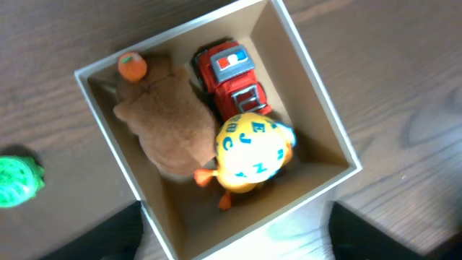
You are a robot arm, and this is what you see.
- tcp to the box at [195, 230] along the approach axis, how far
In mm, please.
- 119 millimetres
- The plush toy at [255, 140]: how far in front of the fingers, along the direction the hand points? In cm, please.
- 10.3 centimetres
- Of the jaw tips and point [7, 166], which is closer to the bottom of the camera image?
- The jaw tips
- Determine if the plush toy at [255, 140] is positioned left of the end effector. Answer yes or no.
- No
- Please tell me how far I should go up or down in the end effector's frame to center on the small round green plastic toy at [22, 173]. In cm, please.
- 7.5 centimetres down
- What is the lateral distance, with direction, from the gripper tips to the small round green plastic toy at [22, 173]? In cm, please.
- 22.1 centimetres to the left
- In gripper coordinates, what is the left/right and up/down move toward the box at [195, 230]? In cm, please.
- 4.3 centimetres to the left; 14.7 centimetres down
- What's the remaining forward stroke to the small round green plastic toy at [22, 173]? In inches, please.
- 5.0 inches
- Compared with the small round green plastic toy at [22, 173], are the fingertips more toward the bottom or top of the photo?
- Bottom
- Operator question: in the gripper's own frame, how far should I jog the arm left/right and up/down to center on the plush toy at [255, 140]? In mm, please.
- 20 millimetres to the right; 22 millimetres down
